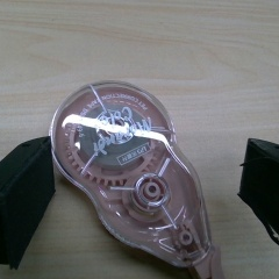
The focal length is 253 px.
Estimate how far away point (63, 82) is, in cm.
13.1
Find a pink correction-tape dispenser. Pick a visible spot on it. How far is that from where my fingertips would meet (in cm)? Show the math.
Where the fingertips would meet: pixel (147, 156), depth ≈ 11.4 cm
Pink correction-tape dispenser: pixel (129, 174), depth ≈ 10.2 cm
Forward = object depth - fingertip depth = 10.2 - 11.4 = -1.2 cm
Right of the fingertips ≈ -0.8 cm
Down from the fingertips ≈ 0.7 cm
Straight-line distance = sqrt(forward^2 + right^2 + down^2) = sqrt((-1.2)^2 + (-0.8)^2 + 0.7^2) = 1.6 cm
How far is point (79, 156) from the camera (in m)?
0.099
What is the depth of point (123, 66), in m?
0.139
